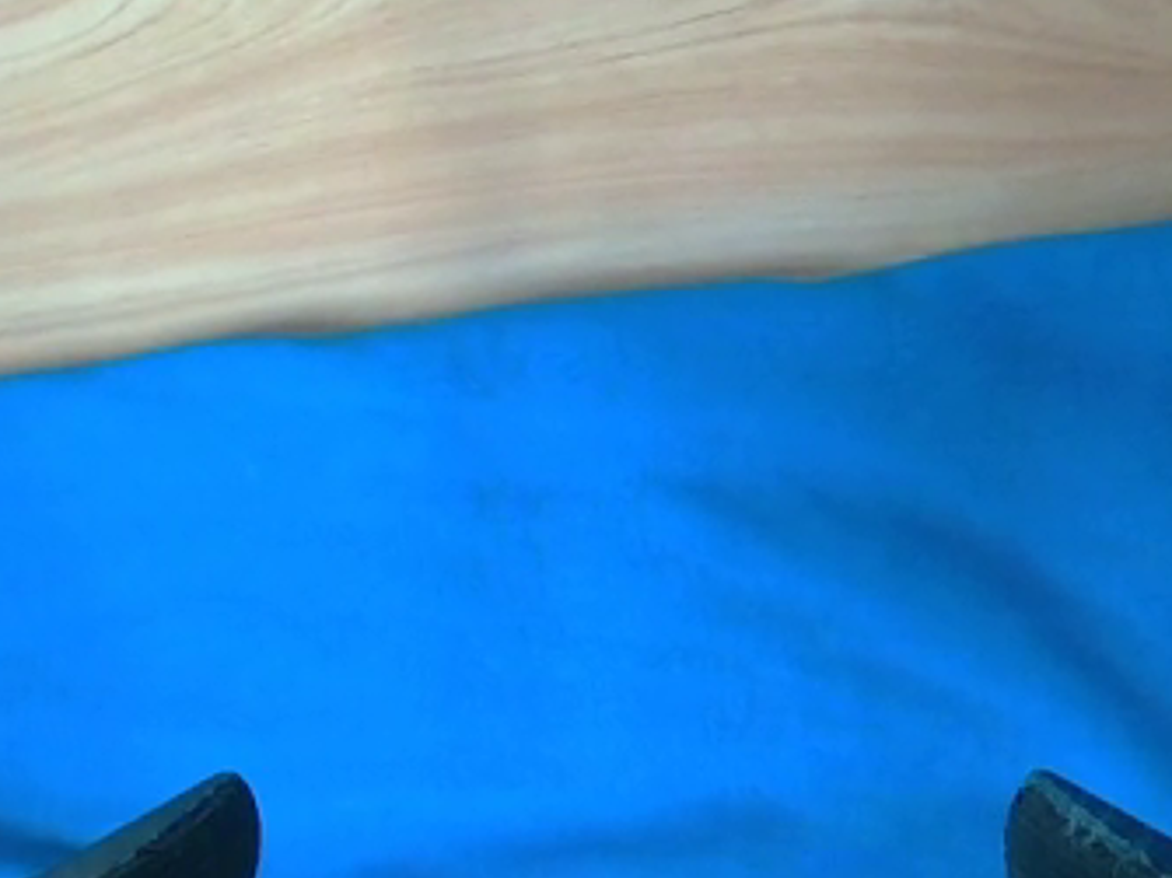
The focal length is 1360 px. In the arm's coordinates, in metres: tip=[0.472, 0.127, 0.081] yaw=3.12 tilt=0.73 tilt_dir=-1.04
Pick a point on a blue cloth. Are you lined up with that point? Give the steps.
Blue cloth: at (634, 641)
Going straight down, the gripper lands at: (808, 663)
Error right in the picture ≈ -0.028 m
Error up in the picture ≈ 0.000 m
Picture right, in the arm's axes = (cos(yaw), sin(yaw)) = (cos(3.12), sin(3.12)) = (-1.000, 0.022)
Picture up, in the arm's axes = (-sin(yaw), cos(yaw)) = (-0.022, -1.000)
Move = error right × picture right + error up × picture up = -0.028 × (-1.000, 0.022) + 0.000 × (-0.022, -1.000) = (0.028, -0.001) m
Goal = tip + move = (0.472, 0.127) + (0.028, -0.001) = (0.500, 0.126) m
Distance to move = √(0.028² + (-0.001)²) = 0.028 m
Lined up (within 0.02 m)? 0.028 ≥ 0.02, so no
